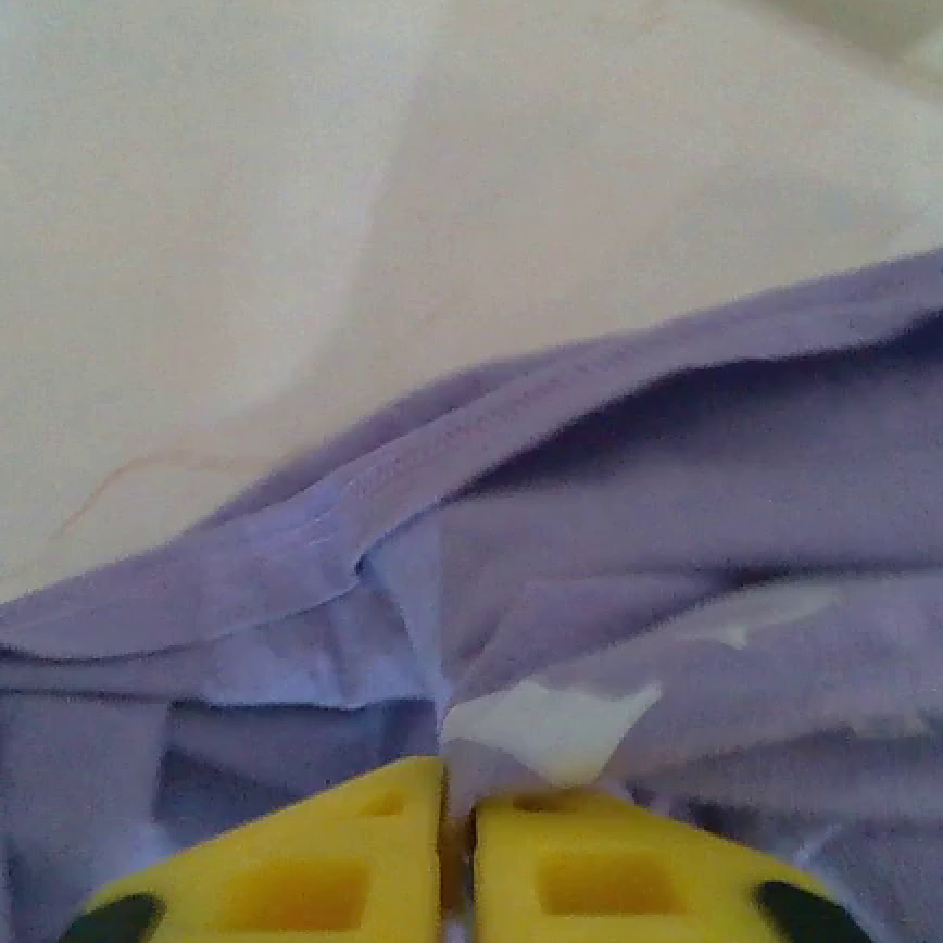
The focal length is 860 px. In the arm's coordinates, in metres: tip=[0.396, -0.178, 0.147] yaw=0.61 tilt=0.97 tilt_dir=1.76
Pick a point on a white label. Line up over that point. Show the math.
White label: at (550, 724)
Where the gripper would land: (194, 829)
Offset right in the image: about 0.003 m
Offset up in the image: about 0.008 m
Image right, in the arm's axes = (cos(yaw), sin(yaw)) = (cos(0.61), sin(0.61)) = (0.820, 0.573)
Image up, in the arm's axes = (-sin(yaw), cos(yaw)) = (-0.573, 0.820)
Move = offset right * image right + offset up * image up = 0.003 * (0.820, 0.573) + 0.008 * (-0.573, 0.820) = (-0.002, 0.008) m
Target = tip + move = (0.396, -0.178) + (-0.002, 0.008) = (0.394, -0.170) m
Distance to move = sqrt((-0.002)^2 + 0.008^2) = 0.008 m
Already lined up (within 0.02 m)? 0.008 < 0.02, so yes
